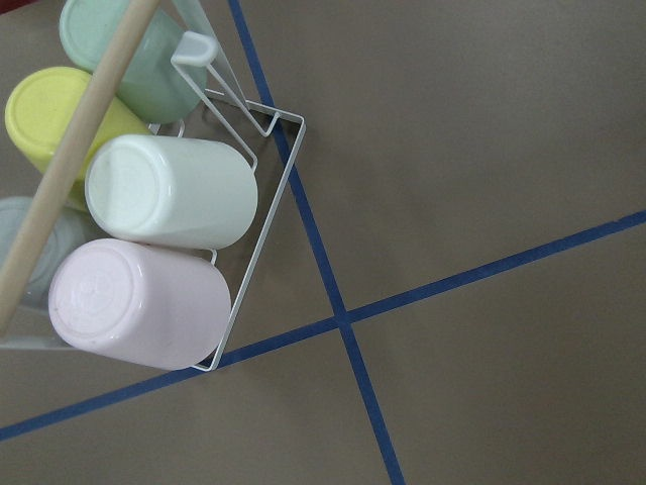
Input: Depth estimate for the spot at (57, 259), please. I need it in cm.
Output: 24.8 centimeters
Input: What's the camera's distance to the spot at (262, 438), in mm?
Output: 367 millimeters
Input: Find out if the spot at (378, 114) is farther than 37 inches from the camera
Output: no
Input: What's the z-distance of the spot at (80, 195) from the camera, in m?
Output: 0.275 meters
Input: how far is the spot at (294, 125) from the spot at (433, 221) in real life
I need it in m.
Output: 0.148 meters
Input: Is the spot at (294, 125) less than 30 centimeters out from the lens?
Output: no
